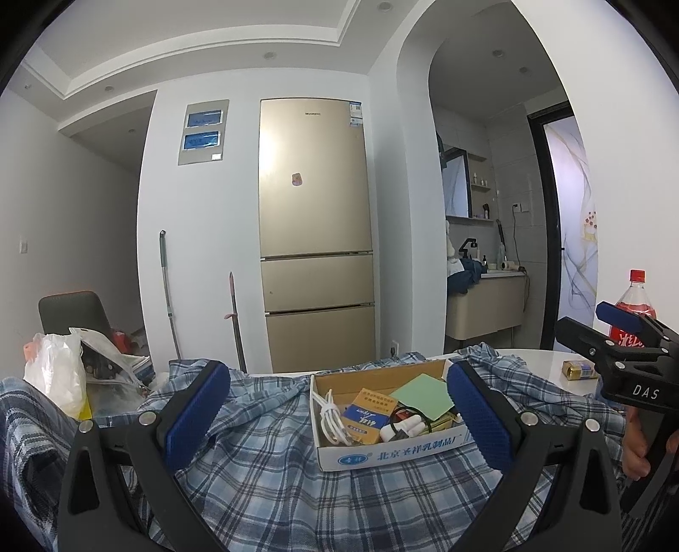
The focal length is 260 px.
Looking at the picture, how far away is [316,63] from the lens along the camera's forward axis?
1.427 m

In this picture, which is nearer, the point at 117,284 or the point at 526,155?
the point at 526,155

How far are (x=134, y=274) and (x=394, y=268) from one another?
129.31 inches

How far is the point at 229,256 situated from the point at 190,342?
2.128 ft

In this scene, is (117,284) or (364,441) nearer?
(364,441)

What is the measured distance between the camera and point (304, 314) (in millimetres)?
1181

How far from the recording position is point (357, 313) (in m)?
1.239

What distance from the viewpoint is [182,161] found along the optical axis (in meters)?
1.377

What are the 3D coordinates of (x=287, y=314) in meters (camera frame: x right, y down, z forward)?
(-0.235, 0.126, 1.163)

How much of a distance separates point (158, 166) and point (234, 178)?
1.955ft

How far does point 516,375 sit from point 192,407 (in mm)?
430

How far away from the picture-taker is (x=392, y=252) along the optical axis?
1596 mm

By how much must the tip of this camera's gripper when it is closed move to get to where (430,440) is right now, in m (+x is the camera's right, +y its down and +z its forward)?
(0.099, 0.133, 0.106)

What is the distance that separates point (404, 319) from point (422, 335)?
0.471 ft

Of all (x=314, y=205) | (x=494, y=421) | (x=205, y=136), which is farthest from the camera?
(x=205, y=136)

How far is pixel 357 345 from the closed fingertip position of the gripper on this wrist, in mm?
1158

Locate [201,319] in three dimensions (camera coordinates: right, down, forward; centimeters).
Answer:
(-90.4, 21.6, 153.2)

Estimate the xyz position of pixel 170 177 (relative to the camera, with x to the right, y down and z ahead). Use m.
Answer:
(-1.134, -0.733, 1.373)

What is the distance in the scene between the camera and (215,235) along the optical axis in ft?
4.920

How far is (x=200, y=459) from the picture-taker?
0.221 m

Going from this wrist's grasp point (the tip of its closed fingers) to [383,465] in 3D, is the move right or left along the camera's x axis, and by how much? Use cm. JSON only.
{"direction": "right", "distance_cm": 4.9}

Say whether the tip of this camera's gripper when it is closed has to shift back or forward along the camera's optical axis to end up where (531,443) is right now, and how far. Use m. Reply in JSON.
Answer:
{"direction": "back", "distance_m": 0.081}

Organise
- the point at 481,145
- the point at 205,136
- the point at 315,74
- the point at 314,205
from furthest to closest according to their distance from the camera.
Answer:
the point at 481,145 > the point at 315,74 > the point at 205,136 > the point at 314,205

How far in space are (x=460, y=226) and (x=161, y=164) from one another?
228.8 centimetres

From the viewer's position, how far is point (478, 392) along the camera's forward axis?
82 millimetres

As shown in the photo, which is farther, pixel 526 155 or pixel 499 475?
pixel 526 155

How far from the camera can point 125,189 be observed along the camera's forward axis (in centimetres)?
242.0
